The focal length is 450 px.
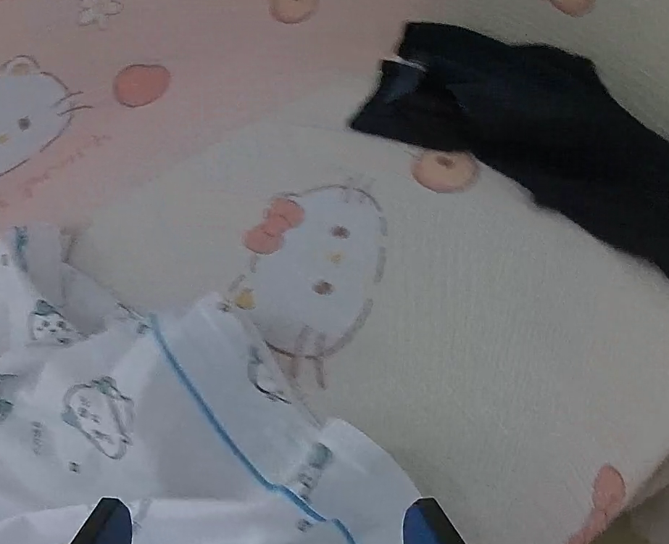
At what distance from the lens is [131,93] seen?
423 mm

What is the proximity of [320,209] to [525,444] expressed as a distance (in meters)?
0.182

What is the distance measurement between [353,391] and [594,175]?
0.222 metres

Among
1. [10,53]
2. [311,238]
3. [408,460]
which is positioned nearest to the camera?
[408,460]

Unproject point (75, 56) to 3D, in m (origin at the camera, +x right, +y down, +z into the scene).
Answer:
(-0.279, -0.271, 0.414)

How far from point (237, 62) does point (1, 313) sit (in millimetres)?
341

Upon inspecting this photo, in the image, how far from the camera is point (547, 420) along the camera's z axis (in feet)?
0.623

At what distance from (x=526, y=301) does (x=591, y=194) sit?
103 millimetres

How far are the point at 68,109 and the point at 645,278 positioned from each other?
0.545 m

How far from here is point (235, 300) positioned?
0.797 feet

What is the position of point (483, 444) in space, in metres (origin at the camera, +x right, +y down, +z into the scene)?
(0.070, 0.074, 0.184)

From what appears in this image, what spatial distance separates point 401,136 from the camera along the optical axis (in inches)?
12.95

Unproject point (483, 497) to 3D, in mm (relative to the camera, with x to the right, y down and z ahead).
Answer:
(68, 93, 169)

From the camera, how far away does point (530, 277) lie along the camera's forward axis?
9.58 inches

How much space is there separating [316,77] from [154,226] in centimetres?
22.0

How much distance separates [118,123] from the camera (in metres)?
0.394

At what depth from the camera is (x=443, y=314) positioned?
0.753 feet

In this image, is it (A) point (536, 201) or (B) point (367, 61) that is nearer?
(A) point (536, 201)

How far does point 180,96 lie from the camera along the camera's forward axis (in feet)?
1.342

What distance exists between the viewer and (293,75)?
0.411m

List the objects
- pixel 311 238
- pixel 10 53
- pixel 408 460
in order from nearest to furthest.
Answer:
pixel 408 460 → pixel 311 238 → pixel 10 53

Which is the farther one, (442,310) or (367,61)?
(367,61)
